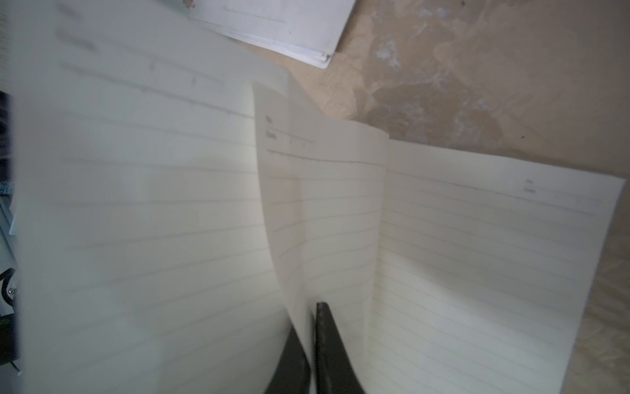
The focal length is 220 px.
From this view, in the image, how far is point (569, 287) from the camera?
116 mm

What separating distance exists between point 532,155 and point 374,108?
0.314 ft

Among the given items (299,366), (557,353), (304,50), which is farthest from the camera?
(304,50)

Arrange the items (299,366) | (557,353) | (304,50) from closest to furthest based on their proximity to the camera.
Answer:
(299,366)
(557,353)
(304,50)

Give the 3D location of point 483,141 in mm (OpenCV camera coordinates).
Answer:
(105, -31, 135)

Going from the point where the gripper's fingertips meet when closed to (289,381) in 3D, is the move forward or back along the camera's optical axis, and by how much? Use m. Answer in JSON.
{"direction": "back", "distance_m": 0.036}

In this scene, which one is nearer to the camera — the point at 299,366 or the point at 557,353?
the point at 299,366

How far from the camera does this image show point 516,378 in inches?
4.83

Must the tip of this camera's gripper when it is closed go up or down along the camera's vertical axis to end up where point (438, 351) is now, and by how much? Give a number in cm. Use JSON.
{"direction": "down", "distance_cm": 4.0}

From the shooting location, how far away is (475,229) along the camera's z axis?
0.134 meters

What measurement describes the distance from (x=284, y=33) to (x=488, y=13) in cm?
14.8

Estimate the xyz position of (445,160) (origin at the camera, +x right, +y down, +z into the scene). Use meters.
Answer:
(0.086, -0.021, 0.142)

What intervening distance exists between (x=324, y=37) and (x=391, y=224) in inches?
5.70

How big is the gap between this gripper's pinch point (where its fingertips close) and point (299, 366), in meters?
0.032

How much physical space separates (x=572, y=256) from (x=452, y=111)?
9.7 cm

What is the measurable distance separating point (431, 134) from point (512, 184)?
0.171 ft

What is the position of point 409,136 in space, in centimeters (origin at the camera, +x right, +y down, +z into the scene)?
(6.7, -3.8, 15.2)

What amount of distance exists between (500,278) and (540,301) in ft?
0.064

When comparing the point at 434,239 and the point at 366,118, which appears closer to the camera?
the point at 434,239

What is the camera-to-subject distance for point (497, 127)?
0.434 ft

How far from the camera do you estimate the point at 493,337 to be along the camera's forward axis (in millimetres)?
128

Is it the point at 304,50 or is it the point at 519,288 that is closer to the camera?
the point at 519,288

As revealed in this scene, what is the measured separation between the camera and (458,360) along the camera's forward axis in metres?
0.134

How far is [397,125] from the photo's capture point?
156mm

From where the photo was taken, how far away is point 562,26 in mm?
123

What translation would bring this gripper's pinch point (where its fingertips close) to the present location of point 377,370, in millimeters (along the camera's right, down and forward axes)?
(45, 61, 56)

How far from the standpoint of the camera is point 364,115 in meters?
0.165
